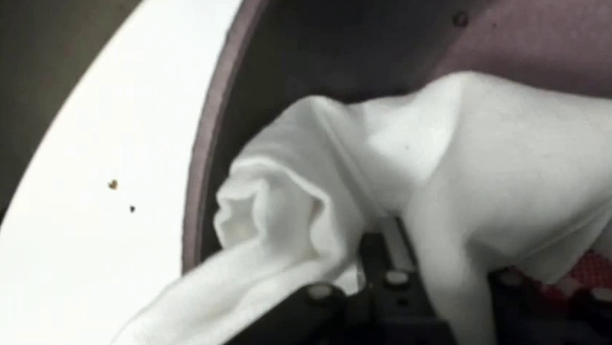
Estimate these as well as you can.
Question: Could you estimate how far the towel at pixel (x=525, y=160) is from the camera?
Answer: Approx. 0.146 metres

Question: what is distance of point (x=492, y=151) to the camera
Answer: Approx. 0.149 metres

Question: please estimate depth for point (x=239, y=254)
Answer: Approx. 0.155 metres

